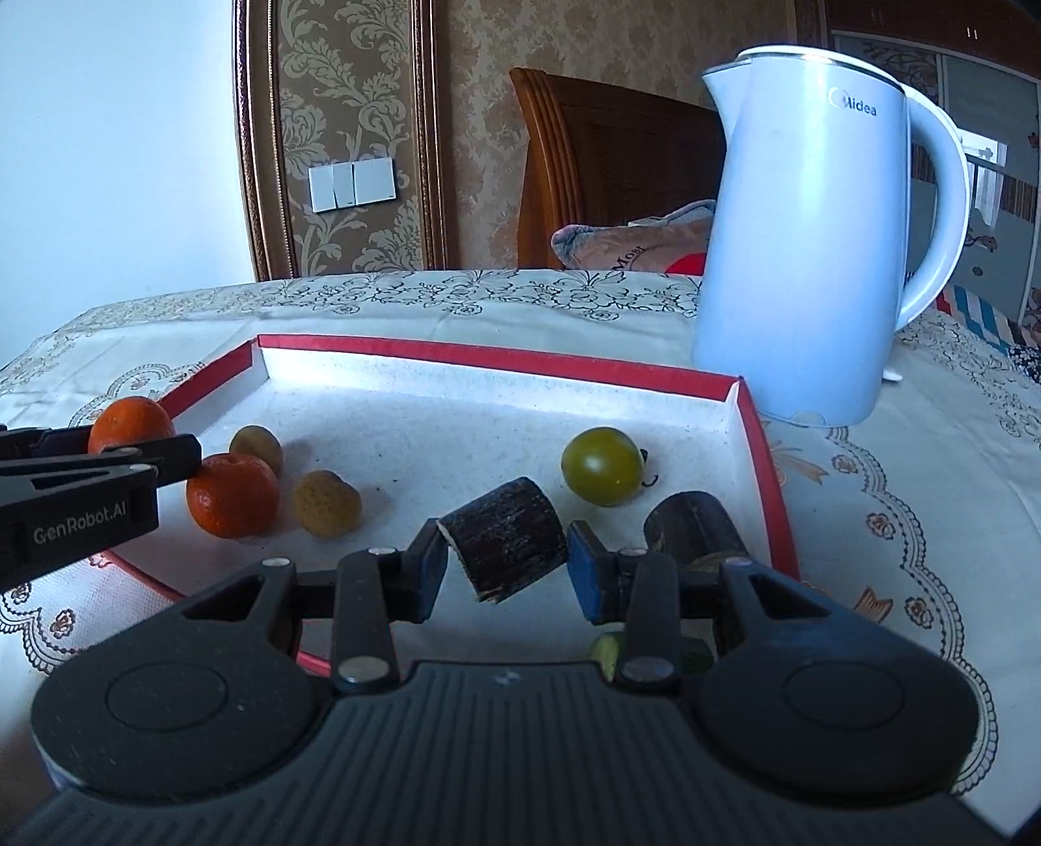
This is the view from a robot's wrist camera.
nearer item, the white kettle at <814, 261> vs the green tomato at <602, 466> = green tomato
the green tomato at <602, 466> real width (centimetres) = 3.6
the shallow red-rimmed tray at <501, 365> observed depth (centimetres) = 27.6
